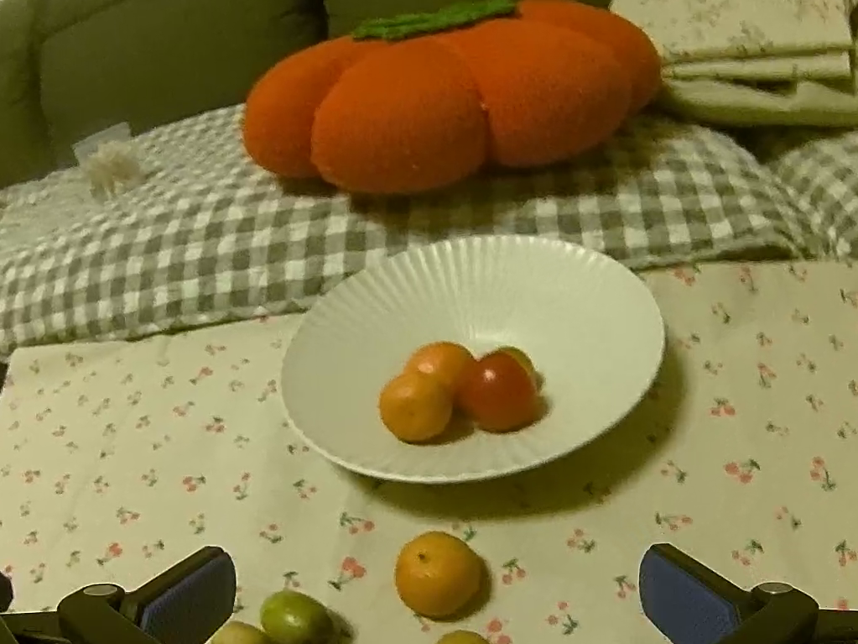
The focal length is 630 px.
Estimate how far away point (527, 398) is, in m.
0.304
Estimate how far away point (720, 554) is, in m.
0.250
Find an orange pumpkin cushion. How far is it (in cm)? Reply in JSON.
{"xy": [447, 90], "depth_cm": 38.8}
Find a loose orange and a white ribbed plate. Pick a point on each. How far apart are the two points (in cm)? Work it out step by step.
Loose orange: pixel (439, 574), depth ≈ 24.9 cm
White ribbed plate: pixel (481, 283), depth ≈ 40.2 cm
Gap in the image plane ≈ 14.9 cm
Depth gap = 40.2 - 24.9 = 15.3 cm
Total distance = √(gap in the image plane² + depth gap²) = √(14.9² + 15.3²) = 21.4 cm
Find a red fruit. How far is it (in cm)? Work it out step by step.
Position in the image: (499, 392)
Opposite edges: (457, 407), (536, 380)
Apparent size = √((536 - 457)² + (407 - 380)²) = 83 px
Real size ≈ 4.1 cm
Distance from the camera = focal length × real size / apparent size = 630 × 4.1 / 83 = 31.1 cm
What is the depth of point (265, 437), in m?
0.359
